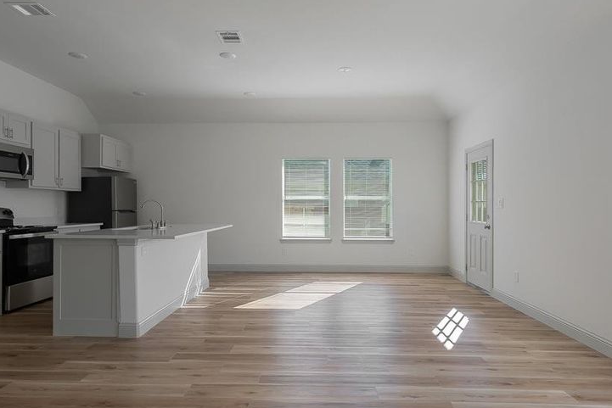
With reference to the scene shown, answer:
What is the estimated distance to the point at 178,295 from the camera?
4960 mm

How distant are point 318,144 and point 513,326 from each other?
4.62m

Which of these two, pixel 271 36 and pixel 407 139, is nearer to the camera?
pixel 271 36

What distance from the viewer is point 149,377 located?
2945 mm

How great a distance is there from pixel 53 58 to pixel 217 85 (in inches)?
80.1

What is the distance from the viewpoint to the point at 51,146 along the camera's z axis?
5863mm

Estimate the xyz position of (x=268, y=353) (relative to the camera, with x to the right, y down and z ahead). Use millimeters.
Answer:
(-303, 1217, 3442)

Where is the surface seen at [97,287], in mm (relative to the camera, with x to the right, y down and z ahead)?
(-1896, 765, 3870)

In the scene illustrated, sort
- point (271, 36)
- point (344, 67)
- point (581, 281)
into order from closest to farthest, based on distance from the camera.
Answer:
point (581, 281)
point (271, 36)
point (344, 67)

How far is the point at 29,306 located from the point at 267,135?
4.49 metres

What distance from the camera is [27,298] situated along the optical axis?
5.01 meters

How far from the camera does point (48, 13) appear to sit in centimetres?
395

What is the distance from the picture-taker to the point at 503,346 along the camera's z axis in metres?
3.58

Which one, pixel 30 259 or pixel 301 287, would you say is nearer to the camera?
pixel 30 259

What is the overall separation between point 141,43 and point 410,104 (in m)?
4.26

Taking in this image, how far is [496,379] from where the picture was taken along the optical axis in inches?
114

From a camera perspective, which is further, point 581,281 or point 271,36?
point 271,36

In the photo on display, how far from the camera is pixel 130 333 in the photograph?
12.6 ft

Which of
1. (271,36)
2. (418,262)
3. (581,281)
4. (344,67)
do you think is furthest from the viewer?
(418,262)

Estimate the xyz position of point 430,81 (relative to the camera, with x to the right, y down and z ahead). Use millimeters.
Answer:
(1778, -1738, 6062)

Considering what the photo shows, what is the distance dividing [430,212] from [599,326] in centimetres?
426

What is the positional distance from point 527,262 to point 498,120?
1888mm

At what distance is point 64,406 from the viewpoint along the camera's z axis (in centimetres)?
252
